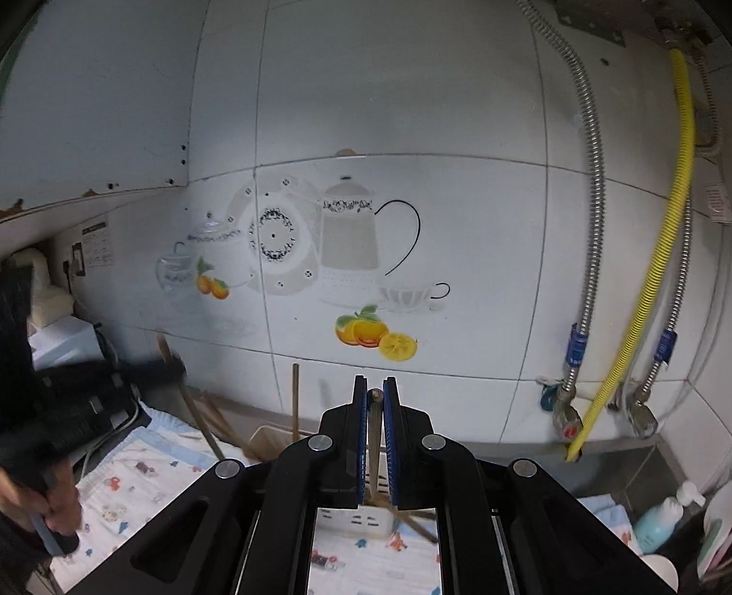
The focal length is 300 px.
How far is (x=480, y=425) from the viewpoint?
356 millimetres

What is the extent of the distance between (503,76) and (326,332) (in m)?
0.369

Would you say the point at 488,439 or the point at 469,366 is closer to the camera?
the point at 469,366

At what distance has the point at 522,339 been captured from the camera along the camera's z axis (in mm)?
308

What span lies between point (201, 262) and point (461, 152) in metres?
0.368

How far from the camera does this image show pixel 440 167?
0.277m

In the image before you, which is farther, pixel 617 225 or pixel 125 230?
pixel 125 230

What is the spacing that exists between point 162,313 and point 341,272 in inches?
14.19

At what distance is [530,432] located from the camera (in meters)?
0.340

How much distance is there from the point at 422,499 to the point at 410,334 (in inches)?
11.17

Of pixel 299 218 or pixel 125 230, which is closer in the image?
pixel 299 218

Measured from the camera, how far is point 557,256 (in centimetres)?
27.1

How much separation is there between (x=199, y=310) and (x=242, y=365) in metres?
0.111

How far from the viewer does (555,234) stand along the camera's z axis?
0.869 ft

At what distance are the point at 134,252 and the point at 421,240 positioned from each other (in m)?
0.499

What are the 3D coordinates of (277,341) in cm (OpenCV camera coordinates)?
(-12.1, 6.0, 39.3)

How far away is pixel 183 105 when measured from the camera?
0.991 ft

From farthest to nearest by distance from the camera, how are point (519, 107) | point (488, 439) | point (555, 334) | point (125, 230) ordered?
point (125, 230) → point (488, 439) → point (555, 334) → point (519, 107)

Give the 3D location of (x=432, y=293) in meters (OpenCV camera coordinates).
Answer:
(0.073, -0.004, 0.320)

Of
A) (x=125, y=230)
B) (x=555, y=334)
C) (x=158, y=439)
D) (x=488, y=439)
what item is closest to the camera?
(x=555, y=334)

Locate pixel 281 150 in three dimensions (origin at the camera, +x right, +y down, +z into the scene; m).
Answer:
(-0.100, -0.173, 0.310)

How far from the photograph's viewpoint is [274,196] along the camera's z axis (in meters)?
0.329

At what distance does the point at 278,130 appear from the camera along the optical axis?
0.303 meters
